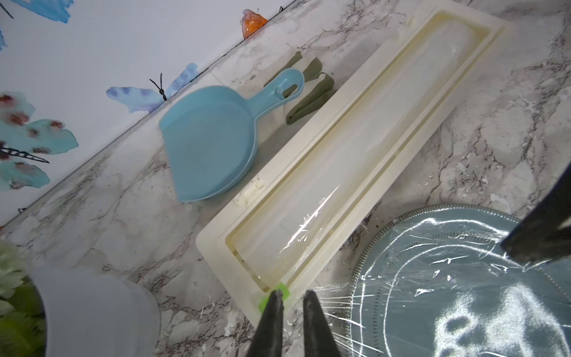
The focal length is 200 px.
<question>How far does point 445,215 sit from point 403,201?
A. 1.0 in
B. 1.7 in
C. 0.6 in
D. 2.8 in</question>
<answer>B</answer>
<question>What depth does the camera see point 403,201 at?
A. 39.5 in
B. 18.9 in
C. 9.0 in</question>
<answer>C</answer>
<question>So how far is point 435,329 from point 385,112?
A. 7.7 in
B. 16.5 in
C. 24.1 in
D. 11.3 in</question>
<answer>A</answer>
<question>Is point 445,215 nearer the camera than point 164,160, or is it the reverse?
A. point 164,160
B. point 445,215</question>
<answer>B</answer>
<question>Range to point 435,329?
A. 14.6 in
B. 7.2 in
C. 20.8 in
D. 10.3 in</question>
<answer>B</answer>
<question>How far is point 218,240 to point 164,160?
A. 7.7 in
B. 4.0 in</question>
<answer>A</answer>
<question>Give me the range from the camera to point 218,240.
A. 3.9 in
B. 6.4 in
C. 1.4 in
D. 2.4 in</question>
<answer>B</answer>
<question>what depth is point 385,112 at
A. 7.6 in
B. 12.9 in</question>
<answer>A</answer>
